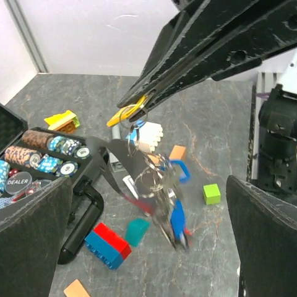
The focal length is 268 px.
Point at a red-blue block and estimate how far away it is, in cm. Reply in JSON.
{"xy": [106, 244], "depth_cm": 41.7}
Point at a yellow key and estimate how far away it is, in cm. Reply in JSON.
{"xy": [125, 114], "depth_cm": 17.1}
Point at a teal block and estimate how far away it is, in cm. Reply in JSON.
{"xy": [135, 231], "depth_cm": 44.4}
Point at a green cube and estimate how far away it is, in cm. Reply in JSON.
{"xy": [211, 193], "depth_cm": 46.6}
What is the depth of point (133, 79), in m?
0.803
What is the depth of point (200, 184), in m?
0.511
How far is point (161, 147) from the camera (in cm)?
59.1
